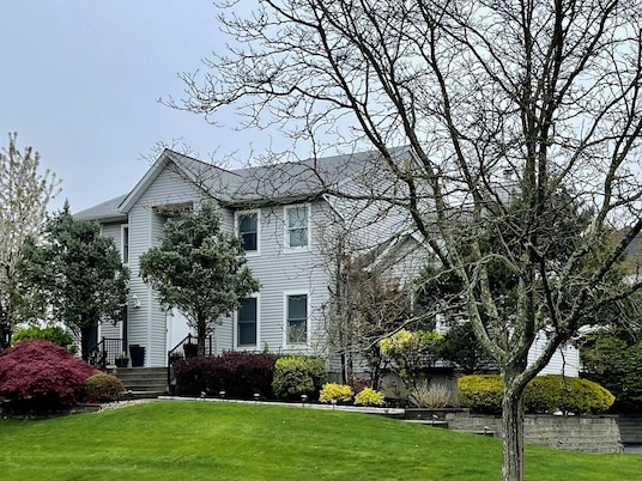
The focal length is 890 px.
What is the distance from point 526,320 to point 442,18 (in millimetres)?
4459

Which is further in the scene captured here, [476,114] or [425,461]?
[425,461]

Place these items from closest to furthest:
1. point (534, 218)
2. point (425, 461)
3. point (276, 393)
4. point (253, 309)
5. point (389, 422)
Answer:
1. point (534, 218)
2. point (425, 461)
3. point (389, 422)
4. point (276, 393)
5. point (253, 309)

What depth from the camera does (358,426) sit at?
2060 centimetres

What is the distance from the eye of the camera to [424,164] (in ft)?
42.2

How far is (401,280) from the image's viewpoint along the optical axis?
85.2 ft

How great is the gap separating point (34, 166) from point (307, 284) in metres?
11.0

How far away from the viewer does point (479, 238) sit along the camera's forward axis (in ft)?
41.4

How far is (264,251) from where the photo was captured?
30.6 metres

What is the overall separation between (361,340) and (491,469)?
17.1ft

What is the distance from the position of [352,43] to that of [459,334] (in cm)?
1305

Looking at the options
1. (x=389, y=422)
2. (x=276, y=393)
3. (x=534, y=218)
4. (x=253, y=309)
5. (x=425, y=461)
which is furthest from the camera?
(x=253, y=309)

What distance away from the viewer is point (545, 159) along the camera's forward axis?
1155 cm

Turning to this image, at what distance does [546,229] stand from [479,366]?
14.3 meters

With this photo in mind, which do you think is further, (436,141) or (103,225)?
(103,225)

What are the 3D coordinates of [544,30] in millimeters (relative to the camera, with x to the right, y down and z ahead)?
(3135, -2950, 12447)

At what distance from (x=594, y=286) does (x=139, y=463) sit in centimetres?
1068

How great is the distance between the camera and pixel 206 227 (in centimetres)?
2719

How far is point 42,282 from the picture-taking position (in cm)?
2943

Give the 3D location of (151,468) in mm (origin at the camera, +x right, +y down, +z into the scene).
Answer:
(-3373, 4542, 17768)

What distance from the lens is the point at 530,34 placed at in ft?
40.2

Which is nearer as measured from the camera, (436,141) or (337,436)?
(436,141)

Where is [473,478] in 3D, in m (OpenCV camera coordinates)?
(2.79, 4.35, 16.22)
